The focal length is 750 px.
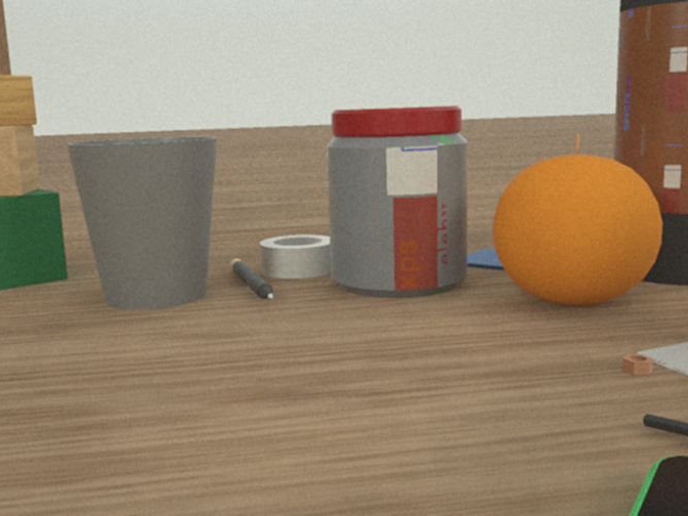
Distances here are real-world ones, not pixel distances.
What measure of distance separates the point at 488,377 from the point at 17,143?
1.057 ft

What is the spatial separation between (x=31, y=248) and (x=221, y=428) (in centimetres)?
27.4

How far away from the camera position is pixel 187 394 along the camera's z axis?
0.28 meters

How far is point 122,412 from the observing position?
0.27 metres

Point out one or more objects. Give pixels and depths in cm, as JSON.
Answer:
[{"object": "cup", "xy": [147, 216], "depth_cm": 38.7}, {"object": "nut", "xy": [637, 364], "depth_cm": 28.6}, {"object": "pen", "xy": [251, 278], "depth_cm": 43.5}]

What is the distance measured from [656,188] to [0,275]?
38.6cm

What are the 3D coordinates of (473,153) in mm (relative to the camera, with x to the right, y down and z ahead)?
(268, -218, 1571)

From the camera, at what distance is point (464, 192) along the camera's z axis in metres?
0.42

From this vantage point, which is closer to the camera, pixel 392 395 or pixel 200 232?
pixel 392 395

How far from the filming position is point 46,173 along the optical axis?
55.28 inches

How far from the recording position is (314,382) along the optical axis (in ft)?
0.95

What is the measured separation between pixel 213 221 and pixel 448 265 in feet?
1.18

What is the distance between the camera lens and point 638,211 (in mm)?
352

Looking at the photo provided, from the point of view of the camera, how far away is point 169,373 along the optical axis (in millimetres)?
304

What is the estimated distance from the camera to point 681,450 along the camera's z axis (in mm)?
225

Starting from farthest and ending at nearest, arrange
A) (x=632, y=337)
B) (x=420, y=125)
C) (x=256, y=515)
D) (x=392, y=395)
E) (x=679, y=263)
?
(x=679, y=263) > (x=420, y=125) > (x=632, y=337) > (x=392, y=395) > (x=256, y=515)

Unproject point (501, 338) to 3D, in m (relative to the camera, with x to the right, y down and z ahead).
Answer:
(0.070, 0.036, 0.336)

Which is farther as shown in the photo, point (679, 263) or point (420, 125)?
point (679, 263)
